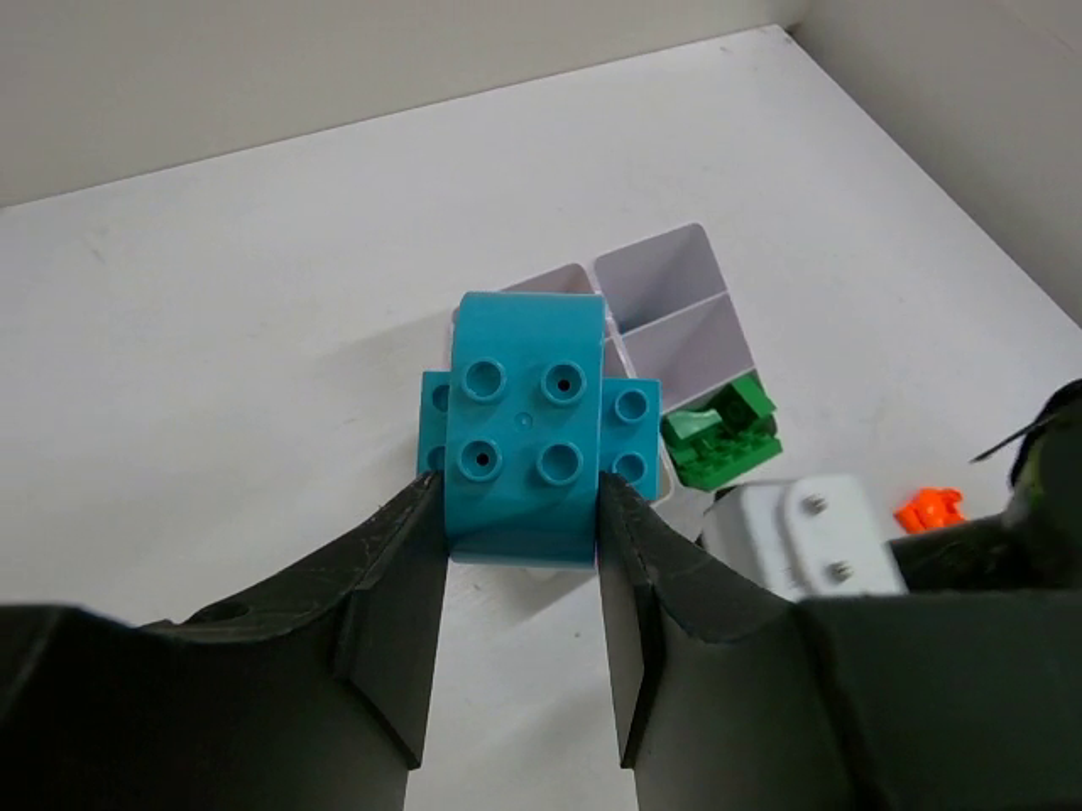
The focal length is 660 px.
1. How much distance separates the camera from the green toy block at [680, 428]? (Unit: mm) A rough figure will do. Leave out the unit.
422
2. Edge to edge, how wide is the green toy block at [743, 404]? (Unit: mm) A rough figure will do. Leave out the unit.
31
